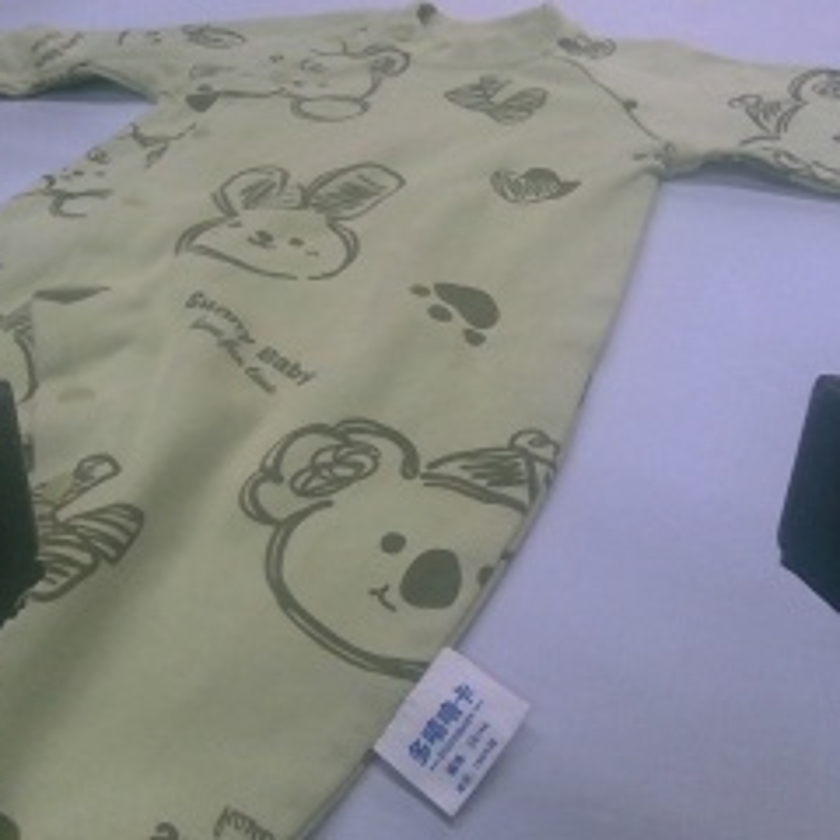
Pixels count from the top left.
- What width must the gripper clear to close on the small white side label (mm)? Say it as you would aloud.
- Nineteen millimetres
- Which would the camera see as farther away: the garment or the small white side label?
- The garment
